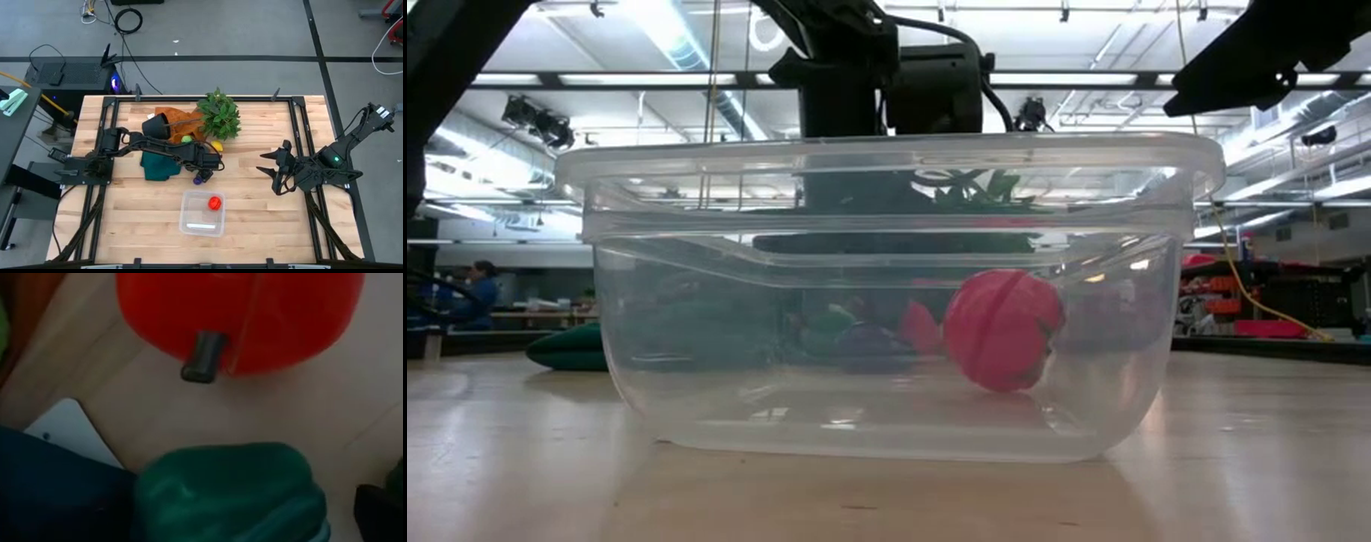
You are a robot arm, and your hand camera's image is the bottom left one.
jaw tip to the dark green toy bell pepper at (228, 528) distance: 2.8 cm
